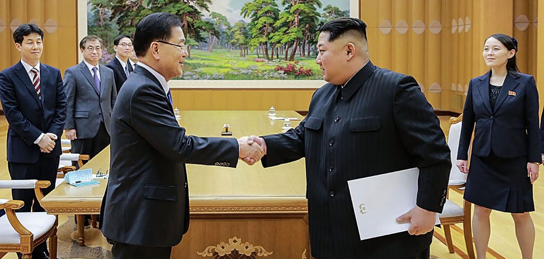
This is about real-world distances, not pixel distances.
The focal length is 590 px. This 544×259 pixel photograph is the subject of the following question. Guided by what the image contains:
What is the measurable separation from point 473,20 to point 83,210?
38.4 ft

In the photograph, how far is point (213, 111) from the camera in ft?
28.6

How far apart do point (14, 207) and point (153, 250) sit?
1282mm

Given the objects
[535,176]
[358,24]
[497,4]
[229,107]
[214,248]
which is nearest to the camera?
[358,24]

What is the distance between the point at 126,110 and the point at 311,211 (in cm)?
81

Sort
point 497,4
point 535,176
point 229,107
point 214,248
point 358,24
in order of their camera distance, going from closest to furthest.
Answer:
point 358,24, point 214,248, point 535,176, point 497,4, point 229,107

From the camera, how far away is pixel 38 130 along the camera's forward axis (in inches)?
167

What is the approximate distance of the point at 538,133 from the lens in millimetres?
3783

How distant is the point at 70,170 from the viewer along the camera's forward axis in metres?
4.99

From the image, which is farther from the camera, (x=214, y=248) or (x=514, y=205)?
(x=514, y=205)

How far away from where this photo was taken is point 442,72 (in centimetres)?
1464

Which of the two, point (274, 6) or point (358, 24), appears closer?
point (358, 24)

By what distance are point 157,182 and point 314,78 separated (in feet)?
41.6

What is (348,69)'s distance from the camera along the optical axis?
7.20ft

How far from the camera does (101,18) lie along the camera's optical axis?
14.4 m

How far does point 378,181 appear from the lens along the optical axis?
2.08 m

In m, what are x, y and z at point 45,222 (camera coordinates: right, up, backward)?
(-1.38, -0.57, -3.61)

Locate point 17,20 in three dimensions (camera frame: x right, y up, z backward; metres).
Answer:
(-5.96, 2.55, -13.89)

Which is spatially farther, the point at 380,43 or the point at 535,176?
the point at 380,43

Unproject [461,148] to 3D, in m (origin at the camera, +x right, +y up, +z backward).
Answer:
(1.31, -0.13, -4.09)

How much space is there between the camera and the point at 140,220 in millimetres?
2283

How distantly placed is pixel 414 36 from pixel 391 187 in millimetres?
13124

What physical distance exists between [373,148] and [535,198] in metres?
4.73
